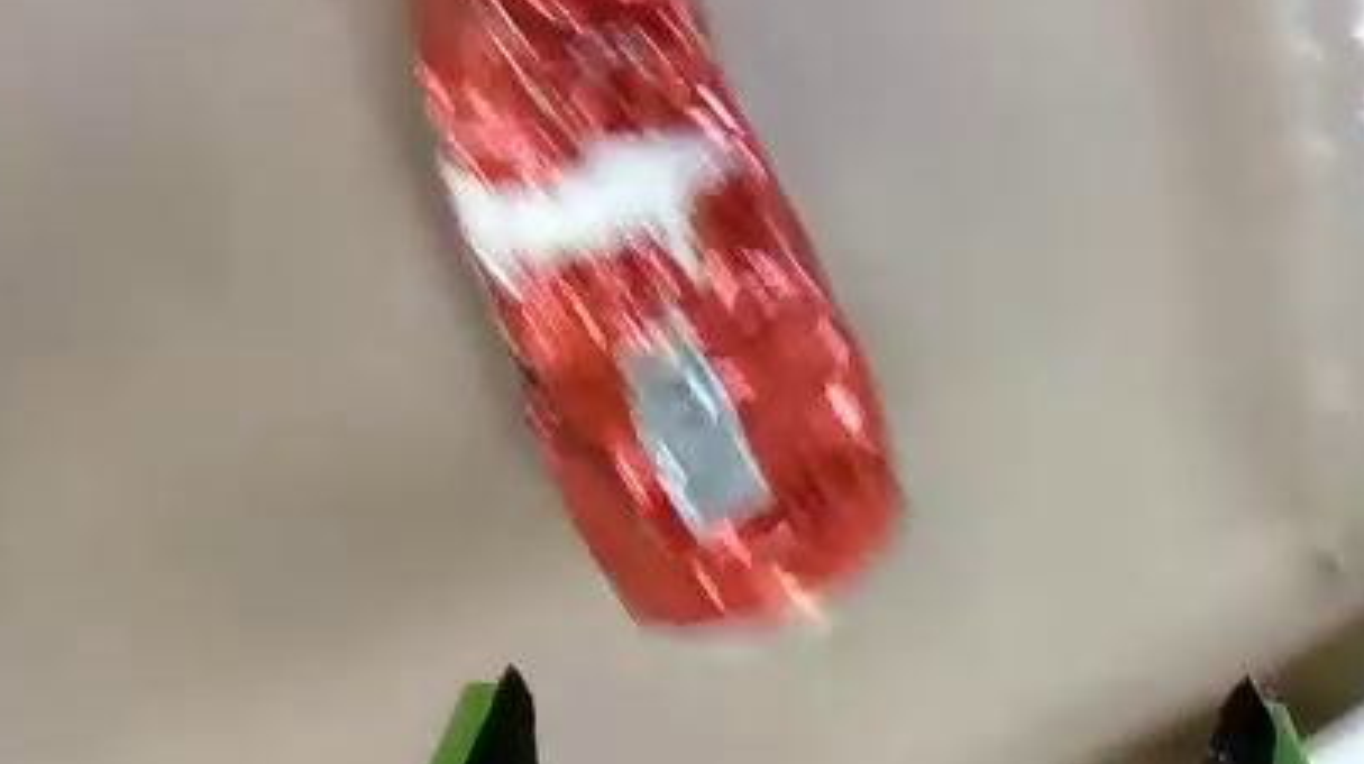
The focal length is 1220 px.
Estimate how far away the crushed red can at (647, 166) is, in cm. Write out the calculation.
Physical size ≈ 4.3 cm
Endpoints: (462, 227), (753, 132)
Apparent size = √((753 − 462)² + (227 − 132)²) = 306 px
Depth = focal length × physical size ÷ apparent size = 1220 × 4.3 ÷ 306 = 17.1 cm
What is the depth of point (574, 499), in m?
0.18
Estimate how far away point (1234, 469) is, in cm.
27.5
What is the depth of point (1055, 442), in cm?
25.2
